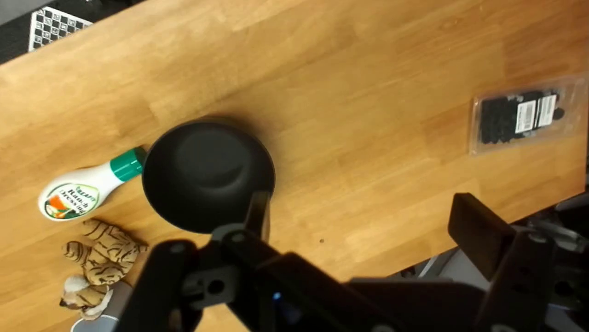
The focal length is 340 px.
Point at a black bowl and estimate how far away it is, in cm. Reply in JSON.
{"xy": [207, 167], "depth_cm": 49.8}
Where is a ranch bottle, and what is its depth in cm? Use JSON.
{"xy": [74, 194], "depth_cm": 44.5}
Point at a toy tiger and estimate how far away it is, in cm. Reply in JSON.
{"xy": [105, 261], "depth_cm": 47.3}
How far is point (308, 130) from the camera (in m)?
0.51
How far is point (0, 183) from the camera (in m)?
0.46
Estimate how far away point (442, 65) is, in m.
0.50
